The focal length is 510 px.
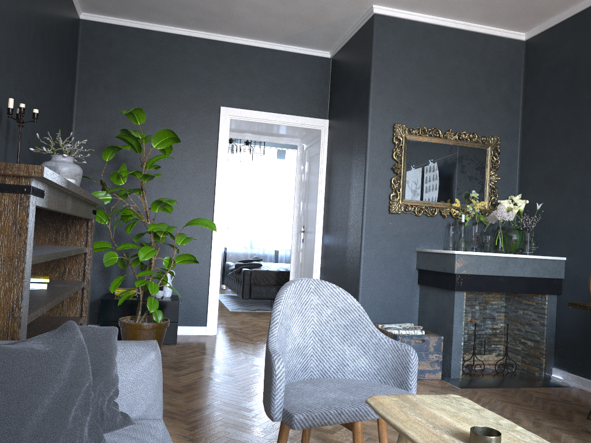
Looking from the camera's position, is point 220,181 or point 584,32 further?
point 220,181

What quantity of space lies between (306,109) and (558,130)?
2401mm

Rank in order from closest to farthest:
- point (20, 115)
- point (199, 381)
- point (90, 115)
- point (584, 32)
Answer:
point (20, 115) → point (199, 381) → point (584, 32) → point (90, 115)

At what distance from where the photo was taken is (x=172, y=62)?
503 cm

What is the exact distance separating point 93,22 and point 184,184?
1.74 m

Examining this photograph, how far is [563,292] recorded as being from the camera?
4.08m

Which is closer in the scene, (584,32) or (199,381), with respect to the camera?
(199,381)

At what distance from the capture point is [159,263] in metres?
4.98

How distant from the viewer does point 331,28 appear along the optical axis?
4828 mm

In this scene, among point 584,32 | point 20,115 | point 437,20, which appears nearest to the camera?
point 20,115

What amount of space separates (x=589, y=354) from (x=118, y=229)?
4126 millimetres

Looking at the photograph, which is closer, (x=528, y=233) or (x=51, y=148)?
(x=51, y=148)

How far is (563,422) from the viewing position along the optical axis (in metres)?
3.00

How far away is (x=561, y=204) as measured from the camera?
4161 mm

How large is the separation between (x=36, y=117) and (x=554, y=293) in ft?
12.6

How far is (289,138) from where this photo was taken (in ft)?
20.5

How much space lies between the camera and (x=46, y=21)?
358 cm

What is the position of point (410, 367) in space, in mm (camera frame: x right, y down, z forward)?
(450, 543, 2011)

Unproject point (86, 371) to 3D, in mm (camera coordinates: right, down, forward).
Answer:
(-504, 342, 1236)

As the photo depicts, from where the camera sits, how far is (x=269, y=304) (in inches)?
308

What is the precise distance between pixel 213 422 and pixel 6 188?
1.57 meters

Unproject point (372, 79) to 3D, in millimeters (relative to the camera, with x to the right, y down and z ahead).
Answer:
(653, -1275, 4336)

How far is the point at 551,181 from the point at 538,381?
5.35ft
